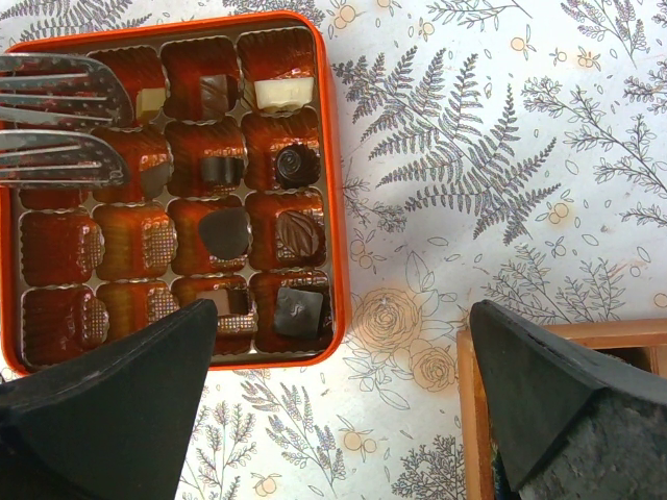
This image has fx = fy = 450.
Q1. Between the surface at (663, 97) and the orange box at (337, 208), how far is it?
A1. 8.4 inches

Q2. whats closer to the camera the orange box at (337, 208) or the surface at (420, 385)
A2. the orange box at (337, 208)

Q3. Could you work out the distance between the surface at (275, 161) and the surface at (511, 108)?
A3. 5.9 inches

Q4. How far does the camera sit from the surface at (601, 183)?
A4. 10.6 inches

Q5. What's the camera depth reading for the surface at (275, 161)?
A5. 10.9 inches

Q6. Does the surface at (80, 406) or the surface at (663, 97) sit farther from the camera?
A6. the surface at (663, 97)

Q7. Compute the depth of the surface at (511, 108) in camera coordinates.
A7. 10.9 inches

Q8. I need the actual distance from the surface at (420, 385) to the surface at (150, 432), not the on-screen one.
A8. 7.9 inches

